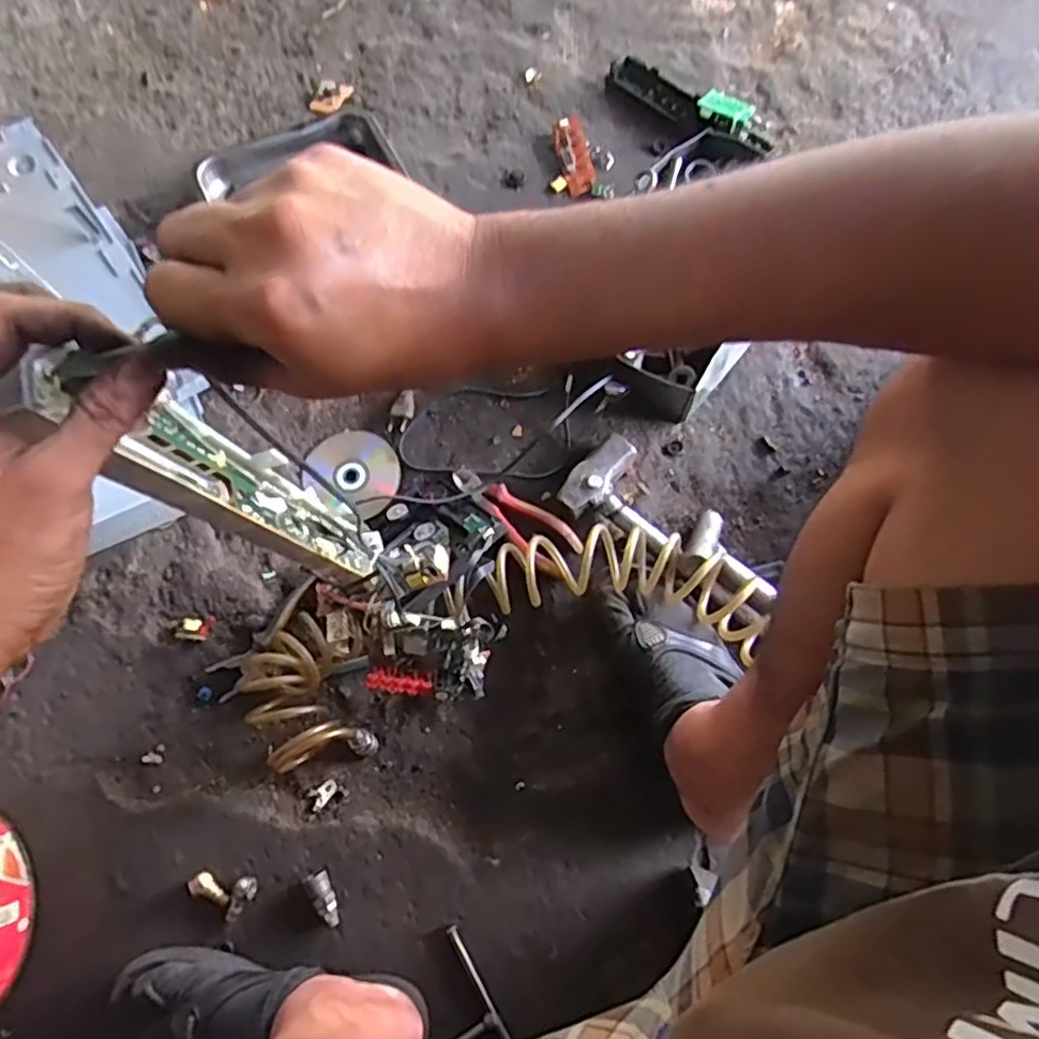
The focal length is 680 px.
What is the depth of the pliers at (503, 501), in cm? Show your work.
Edges: (462, 471), (578, 555)
Physical span across the view ≈ 16.6 cm
Span in the image = √((578 - 462)² + (555 - 471)²) = 143 px
Depth = focal length × physical span / span in the image = 680 × 16.6 / 143 = 78.9 cm
